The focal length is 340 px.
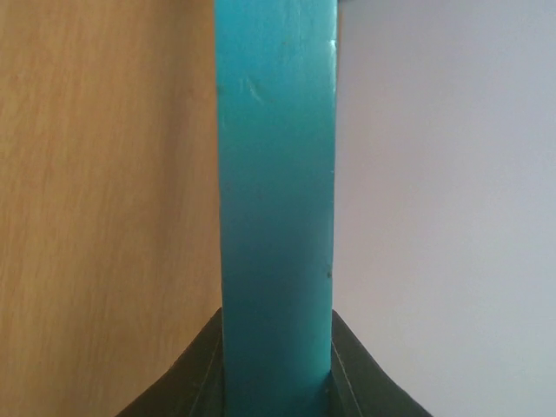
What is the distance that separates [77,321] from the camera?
0.244 meters

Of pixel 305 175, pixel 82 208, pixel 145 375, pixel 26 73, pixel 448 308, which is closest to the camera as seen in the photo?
pixel 305 175

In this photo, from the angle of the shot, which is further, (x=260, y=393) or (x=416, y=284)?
(x=416, y=284)

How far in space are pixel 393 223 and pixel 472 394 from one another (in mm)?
250

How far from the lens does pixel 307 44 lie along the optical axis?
6.0cm

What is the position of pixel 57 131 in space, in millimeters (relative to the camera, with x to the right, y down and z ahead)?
(-150, -51, 233)

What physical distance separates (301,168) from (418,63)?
1.926ft

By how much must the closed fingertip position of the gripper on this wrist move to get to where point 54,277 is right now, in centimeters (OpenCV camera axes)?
(-15.2, 1.5, 13.6)

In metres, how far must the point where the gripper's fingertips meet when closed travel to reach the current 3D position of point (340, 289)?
0.491

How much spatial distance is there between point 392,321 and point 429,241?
0.431 feet

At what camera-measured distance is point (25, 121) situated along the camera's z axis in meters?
0.217

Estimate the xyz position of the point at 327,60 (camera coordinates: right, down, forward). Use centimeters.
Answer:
(0.9, -2.6, 6.1)

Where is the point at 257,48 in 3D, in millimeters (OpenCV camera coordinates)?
(-3, -28, 60)

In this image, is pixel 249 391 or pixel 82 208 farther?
pixel 82 208

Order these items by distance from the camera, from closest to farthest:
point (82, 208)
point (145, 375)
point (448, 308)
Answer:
point (82, 208)
point (145, 375)
point (448, 308)

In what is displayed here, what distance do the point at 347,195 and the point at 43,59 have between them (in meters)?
0.459

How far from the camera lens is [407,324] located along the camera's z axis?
0.500 meters

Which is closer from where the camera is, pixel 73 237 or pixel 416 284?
pixel 73 237

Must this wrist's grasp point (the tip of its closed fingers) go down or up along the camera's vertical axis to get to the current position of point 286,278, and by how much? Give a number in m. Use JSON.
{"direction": "up", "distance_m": 0.020}

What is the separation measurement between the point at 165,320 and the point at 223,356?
265mm

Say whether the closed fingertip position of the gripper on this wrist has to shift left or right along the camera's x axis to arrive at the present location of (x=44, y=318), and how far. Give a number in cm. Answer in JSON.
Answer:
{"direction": "left", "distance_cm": 15.5}

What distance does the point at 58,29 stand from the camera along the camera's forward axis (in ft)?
0.765

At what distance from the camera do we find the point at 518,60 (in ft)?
1.573

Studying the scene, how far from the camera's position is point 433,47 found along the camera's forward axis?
21.52 inches

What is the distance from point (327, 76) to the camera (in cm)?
6.1

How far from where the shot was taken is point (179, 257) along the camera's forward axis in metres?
0.322
